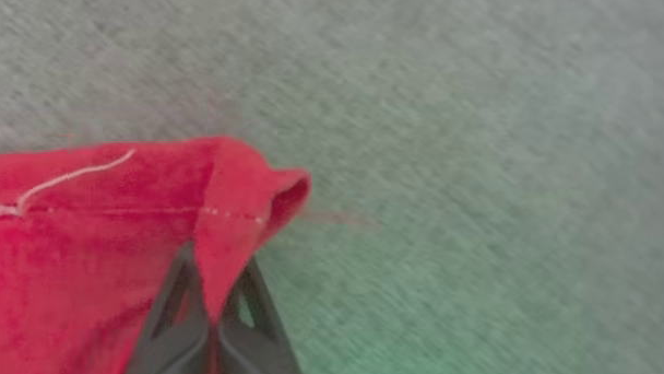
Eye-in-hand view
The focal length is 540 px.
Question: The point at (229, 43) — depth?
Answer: 10.3cm

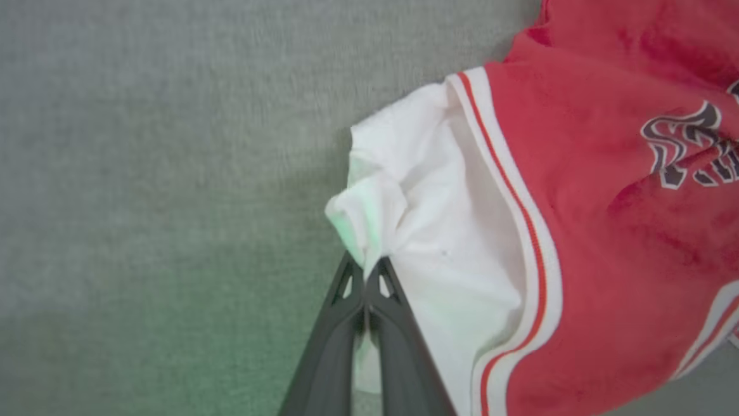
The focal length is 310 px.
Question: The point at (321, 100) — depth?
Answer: 13.0cm

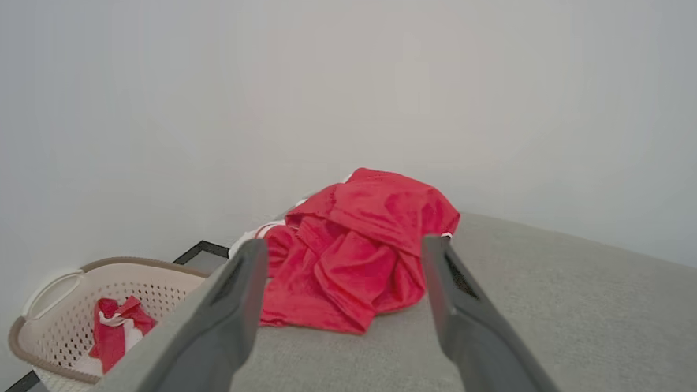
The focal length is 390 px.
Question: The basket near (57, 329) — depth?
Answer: 62.5cm

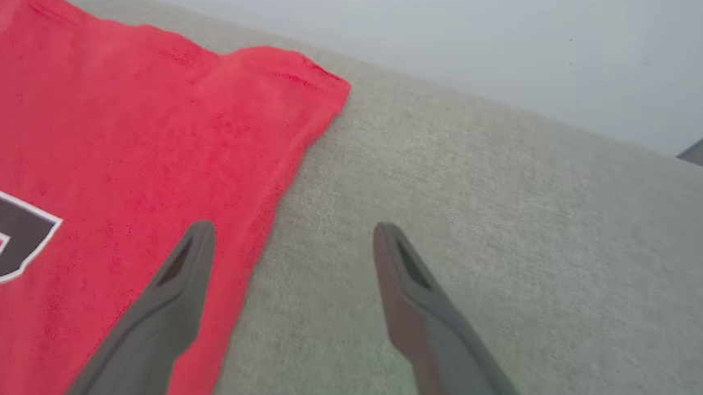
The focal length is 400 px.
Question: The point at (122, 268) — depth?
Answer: 17.9cm

